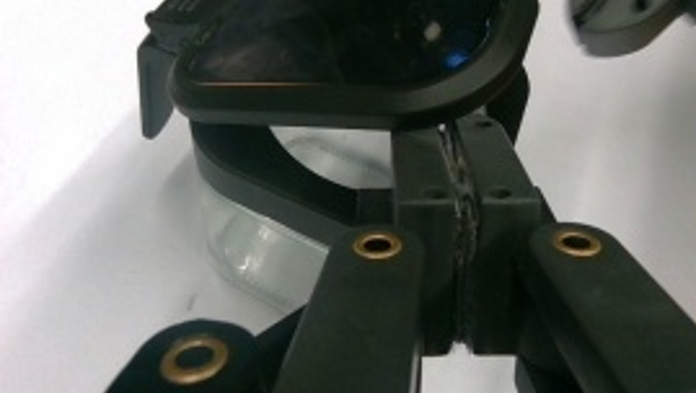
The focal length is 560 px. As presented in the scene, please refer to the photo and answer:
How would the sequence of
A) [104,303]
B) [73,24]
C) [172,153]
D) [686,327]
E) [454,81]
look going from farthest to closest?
[73,24] > [172,153] > [104,303] > [454,81] > [686,327]

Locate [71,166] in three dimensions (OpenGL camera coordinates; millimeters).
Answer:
(-96, 11, -204)

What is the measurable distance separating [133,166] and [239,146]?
3.95 inches

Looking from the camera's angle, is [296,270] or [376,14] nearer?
[376,14]

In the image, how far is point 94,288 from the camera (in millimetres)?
186

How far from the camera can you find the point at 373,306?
0.210ft

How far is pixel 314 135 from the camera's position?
8.90 inches

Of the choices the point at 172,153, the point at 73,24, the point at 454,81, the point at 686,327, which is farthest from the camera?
the point at 73,24

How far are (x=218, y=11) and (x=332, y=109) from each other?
1.76 inches

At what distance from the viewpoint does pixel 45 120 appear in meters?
0.212

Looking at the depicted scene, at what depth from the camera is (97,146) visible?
210 mm

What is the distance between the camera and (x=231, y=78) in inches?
4.02

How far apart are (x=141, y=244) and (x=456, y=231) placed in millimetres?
143

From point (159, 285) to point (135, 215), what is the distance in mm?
27

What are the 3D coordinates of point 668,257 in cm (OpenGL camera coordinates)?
(13.4, -2.6, -22.4)

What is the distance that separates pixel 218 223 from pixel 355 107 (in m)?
0.122

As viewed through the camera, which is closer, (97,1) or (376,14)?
(376,14)

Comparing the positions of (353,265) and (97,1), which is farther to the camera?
(97,1)

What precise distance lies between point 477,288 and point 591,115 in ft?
0.683

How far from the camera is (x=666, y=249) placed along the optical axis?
0.225m

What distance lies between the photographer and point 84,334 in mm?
179

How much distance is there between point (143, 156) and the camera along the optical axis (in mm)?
210

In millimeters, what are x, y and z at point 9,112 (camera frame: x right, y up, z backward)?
(-121, 30, -211)
